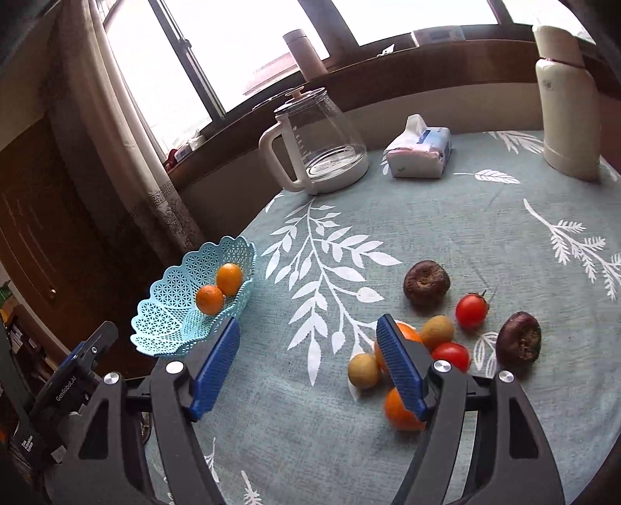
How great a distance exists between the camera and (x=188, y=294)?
1.178 feet

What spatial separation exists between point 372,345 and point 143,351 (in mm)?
255

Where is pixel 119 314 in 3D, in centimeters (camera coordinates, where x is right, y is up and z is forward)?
(-138.6, -42.4, 130.2)

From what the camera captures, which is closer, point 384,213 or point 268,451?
point 268,451

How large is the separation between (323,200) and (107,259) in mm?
1671

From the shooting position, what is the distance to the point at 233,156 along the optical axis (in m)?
0.749

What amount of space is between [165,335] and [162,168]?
2.730ft

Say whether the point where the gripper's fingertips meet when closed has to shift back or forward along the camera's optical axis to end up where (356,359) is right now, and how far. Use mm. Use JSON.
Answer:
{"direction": "forward", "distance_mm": 39}

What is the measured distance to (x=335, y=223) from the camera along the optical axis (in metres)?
0.351

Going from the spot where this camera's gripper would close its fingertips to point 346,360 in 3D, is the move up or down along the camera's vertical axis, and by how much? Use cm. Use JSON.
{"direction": "down", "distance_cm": 5.4}

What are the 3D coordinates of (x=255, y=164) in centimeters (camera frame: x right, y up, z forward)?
(-17.8, 30.8, 74.5)

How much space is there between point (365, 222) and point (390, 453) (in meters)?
0.276

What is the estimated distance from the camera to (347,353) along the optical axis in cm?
19.7

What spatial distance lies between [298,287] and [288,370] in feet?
0.354

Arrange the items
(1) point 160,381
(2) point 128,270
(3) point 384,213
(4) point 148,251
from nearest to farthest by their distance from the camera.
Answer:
(1) point 160,381 → (3) point 384,213 → (4) point 148,251 → (2) point 128,270

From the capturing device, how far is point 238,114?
30.10 inches

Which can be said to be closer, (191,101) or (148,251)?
(191,101)

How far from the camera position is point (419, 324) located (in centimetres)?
18.5

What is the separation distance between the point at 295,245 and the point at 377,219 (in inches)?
4.93

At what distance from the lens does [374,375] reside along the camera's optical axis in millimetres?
156

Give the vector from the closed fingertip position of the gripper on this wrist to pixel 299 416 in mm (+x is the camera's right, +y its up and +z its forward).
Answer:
(-9, -95, 36)

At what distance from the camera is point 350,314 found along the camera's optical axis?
0.226 meters

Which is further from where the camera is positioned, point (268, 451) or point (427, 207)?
point (427, 207)

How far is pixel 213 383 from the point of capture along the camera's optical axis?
0.250ft

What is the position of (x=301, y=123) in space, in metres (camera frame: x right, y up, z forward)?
(-0.014, 0.243, 0.389)

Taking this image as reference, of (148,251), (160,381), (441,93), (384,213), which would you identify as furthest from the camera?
(148,251)

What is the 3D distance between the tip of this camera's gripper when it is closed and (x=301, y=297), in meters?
0.145
